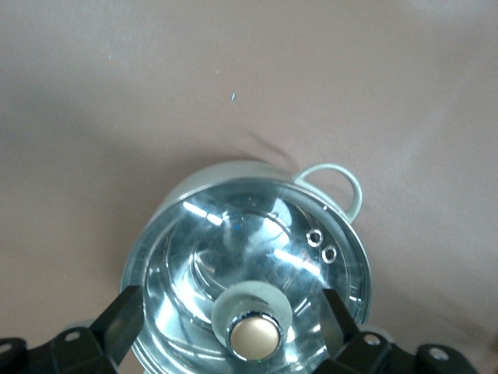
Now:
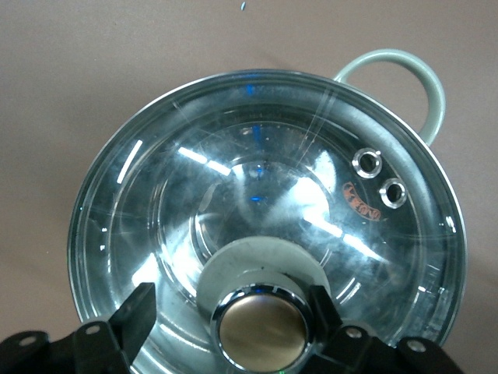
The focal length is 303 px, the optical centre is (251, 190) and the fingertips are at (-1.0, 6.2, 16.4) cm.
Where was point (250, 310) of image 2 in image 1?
[247, 326]
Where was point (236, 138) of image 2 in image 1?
[229, 202]
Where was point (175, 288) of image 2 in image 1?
[181, 310]
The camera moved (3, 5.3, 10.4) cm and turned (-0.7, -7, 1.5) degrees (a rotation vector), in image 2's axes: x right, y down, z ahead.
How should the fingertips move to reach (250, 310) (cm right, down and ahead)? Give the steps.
Same point in image 1: (247, 326)
Lens distortion: small
Without the rotation = (247, 326) rotated by (0.7, 7, -1.5) degrees = (288, 322)
Parallax in x = 288 - 250 = 38 px
Pixels from centre = 288 - 251 = 37 px
Depth = (focal length × move right - pixels from centre × move ahead) / parallax = (303 × 3 - 37 × 10.4) / 38 = (909 - 384.8) / 38 = 524.2 / 38 = 13.8 cm
Right of the camera = (x - centre x) × depth / focal length = (250 - 251) × 13.8 / 303 = 0.0 cm
Down from the camera = (y - centre y) × depth / focal length = (310 - 190) × 13.8 / 303 = 5.5 cm
Offset = (right, down, depth) - fingertips = (0.0, 5.5, 13.8) - (-1.0, 6.2, 16.4) = (1.0, -0.7, -2.6) cm
Between the fingers? maybe
